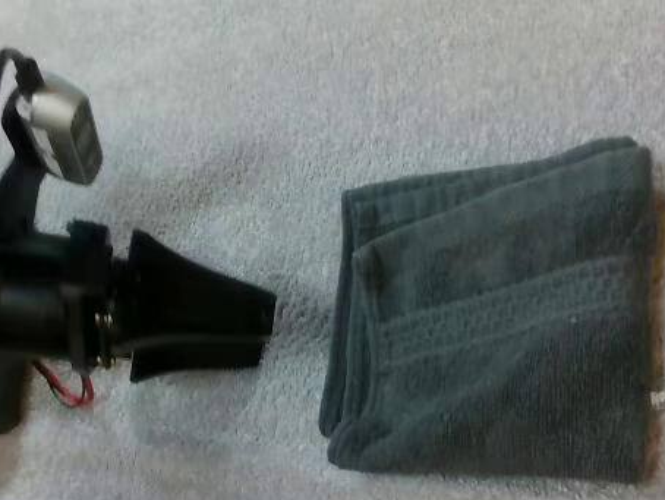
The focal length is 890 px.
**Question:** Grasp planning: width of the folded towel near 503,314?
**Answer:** 15.4 cm.

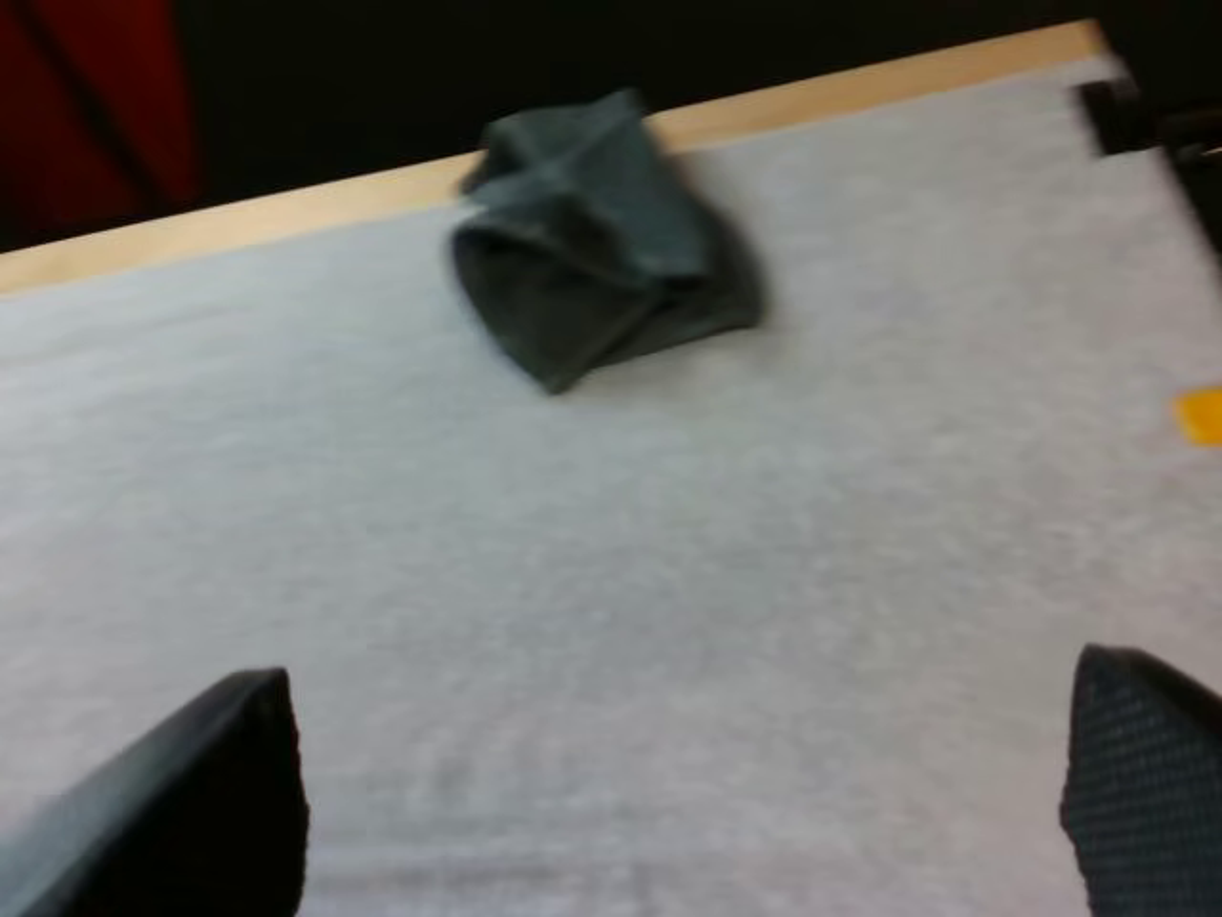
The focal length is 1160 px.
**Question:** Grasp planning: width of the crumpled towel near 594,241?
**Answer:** 13.3 cm.

